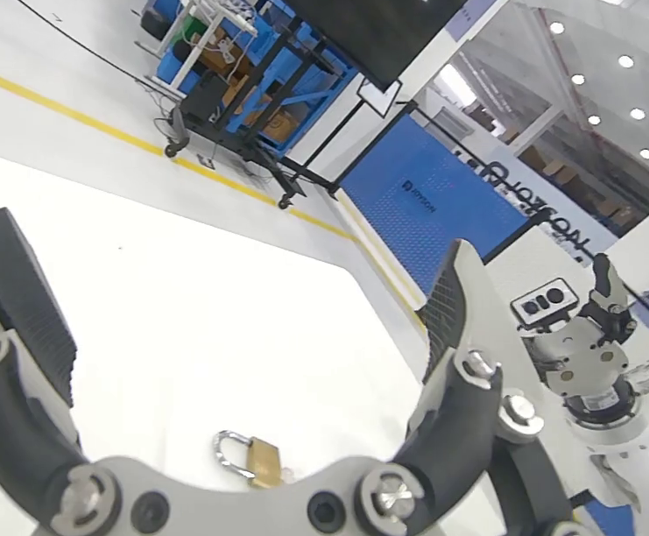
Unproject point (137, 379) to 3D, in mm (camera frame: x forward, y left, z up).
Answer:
(364, 166, -102)

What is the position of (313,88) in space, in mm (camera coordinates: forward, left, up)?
(2957, 64, 1294)

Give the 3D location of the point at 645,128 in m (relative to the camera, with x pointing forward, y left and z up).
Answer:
(8.614, -6.164, 2.681)

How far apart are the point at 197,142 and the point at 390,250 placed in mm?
1691

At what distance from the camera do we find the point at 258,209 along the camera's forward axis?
2.53 metres

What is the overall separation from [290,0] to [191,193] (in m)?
1.11

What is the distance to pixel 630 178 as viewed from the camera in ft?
29.59

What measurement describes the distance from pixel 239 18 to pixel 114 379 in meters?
2.96

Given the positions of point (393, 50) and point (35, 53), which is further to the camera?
point (393, 50)

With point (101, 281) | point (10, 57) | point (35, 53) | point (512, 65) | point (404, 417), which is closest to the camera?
point (101, 281)

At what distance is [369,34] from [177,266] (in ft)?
7.57

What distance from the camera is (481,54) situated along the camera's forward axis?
30.566ft

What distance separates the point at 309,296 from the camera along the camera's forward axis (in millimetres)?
724

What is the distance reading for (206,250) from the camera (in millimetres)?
576

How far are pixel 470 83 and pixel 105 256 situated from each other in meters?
10.25

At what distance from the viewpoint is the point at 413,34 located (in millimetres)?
2475

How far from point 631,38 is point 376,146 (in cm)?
777.9

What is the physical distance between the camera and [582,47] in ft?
28.49

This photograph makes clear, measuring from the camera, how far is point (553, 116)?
30.513 ft

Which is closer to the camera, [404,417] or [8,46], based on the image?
[404,417]

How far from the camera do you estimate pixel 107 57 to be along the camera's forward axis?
244.8 cm

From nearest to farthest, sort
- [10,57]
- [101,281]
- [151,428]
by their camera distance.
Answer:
1. [151,428]
2. [101,281]
3. [10,57]

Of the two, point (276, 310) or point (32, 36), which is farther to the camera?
point (32, 36)
